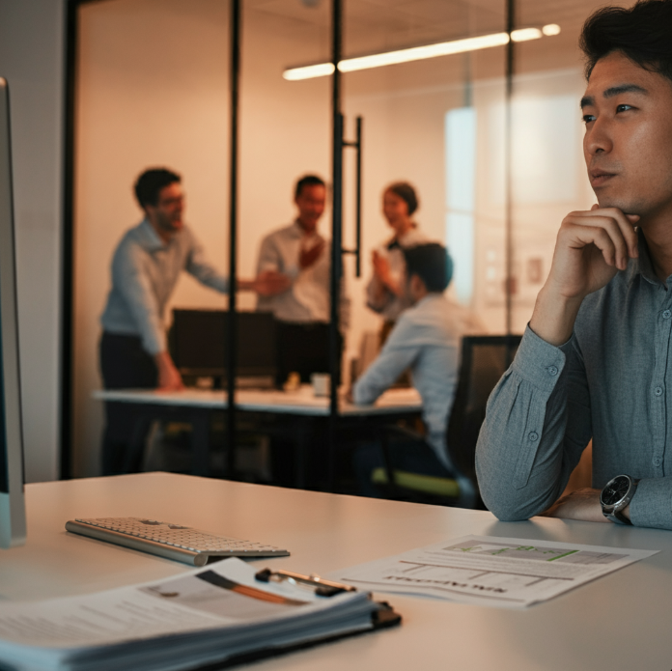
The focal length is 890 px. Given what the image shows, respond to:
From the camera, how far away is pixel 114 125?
4930mm

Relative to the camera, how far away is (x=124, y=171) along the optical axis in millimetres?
4879

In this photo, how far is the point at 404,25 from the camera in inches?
151

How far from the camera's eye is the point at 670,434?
1.54 metres

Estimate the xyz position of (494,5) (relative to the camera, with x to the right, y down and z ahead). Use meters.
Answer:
(0.65, -1.35, 3.62)

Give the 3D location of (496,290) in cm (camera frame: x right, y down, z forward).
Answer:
(64, -18, 355)

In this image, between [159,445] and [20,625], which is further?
[159,445]

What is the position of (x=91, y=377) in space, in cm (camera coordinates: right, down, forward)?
(-140, 24, 505)

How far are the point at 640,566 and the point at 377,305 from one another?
2.85 meters

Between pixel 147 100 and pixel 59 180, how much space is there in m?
0.72

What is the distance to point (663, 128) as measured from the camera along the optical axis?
1.54 meters

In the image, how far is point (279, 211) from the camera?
4289 mm

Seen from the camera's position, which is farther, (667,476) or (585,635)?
(667,476)

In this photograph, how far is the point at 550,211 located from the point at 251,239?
1575 mm

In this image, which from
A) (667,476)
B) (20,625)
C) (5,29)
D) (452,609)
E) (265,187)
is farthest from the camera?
(5,29)

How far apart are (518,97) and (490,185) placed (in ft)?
1.19

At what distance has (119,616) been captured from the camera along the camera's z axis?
752 millimetres

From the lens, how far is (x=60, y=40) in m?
5.07

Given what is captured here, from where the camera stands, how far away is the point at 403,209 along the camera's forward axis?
12.5ft

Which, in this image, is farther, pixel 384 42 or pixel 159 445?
pixel 159 445

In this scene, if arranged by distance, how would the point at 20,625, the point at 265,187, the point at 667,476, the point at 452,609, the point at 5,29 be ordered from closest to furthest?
the point at 20,625 → the point at 452,609 → the point at 667,476 → the point at 265,187 → the point at 5,29

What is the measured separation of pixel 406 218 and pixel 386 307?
39 cm

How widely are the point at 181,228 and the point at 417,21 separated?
161 cm
